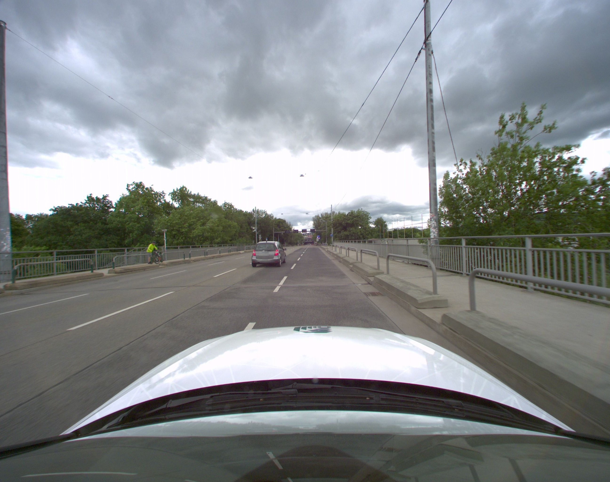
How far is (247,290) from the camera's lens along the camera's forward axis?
7233 mm

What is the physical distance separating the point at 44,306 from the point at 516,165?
49.2 feet

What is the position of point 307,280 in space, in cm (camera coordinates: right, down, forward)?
(-6, 156, 893)

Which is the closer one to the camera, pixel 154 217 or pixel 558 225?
pixel 558 225

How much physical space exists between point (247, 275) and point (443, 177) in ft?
34.5

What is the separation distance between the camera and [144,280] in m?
10.2

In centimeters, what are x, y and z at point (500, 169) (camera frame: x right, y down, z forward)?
(734, -265, 875)

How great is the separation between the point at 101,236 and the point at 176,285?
151ft

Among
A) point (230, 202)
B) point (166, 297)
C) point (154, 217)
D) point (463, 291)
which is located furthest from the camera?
point (230, 202)

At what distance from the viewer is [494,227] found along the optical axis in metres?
10.2

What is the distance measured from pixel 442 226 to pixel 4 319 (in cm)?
1598

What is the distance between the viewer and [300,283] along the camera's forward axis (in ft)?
27.3

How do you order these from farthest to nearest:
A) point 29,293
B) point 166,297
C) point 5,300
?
point 29,293, point 5,300, point 166,297

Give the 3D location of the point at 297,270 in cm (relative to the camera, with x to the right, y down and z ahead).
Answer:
(-63, 159, 1196)

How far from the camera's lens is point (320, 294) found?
6.44 meters

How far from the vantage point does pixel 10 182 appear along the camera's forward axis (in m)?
10.8

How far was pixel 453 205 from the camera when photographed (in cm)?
1080

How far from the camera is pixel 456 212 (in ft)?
36.5

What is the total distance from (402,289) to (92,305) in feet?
25.5

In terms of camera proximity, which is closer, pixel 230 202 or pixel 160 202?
pixel 160 202

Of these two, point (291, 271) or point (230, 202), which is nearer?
point (291, 271)

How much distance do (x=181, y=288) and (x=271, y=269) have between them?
17.4 ft

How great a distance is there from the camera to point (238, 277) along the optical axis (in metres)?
9.72
